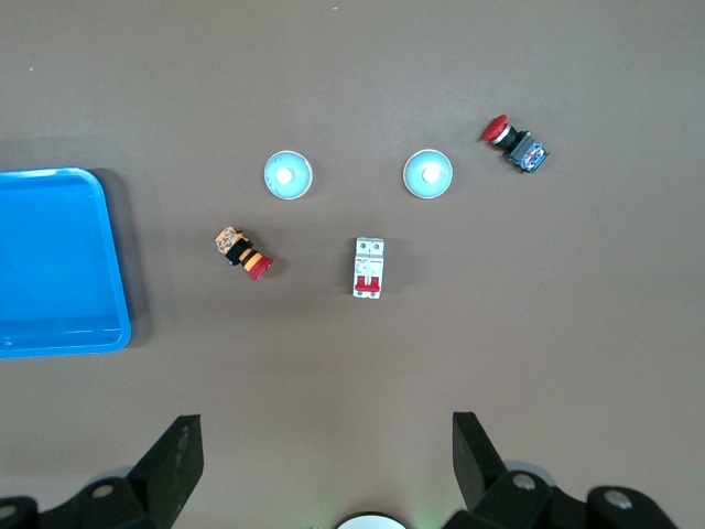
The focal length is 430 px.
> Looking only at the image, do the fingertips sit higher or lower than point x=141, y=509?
Higher.
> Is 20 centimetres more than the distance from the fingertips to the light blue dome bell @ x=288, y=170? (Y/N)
N.
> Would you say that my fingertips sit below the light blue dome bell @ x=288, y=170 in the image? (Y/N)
Y.
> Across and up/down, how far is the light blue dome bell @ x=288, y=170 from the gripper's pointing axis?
Left 7.0 centimetres; up 13.6 centimetres.
